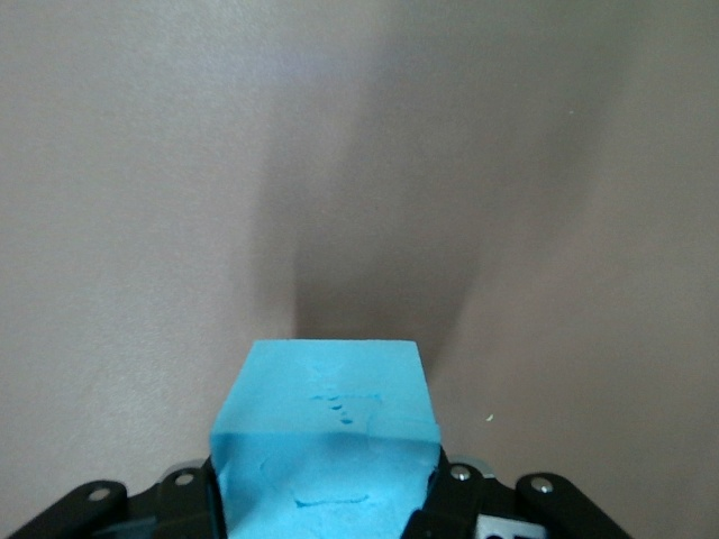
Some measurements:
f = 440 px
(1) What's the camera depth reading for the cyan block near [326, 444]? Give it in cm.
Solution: ~11.3 cm
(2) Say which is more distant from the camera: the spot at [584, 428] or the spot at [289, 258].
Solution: The spot at [584, 428]
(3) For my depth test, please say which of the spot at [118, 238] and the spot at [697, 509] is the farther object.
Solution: The spot at [697, 509]
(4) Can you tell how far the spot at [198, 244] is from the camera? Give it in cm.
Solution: ~18.6 cm
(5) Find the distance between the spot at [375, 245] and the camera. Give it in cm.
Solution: ~19.8 cm
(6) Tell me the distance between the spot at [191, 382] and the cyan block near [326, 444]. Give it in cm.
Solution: ~11.0 cm
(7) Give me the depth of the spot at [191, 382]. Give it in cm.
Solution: ~19.8 cm
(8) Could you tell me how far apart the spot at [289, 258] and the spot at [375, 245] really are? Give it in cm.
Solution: ~3.9 cm
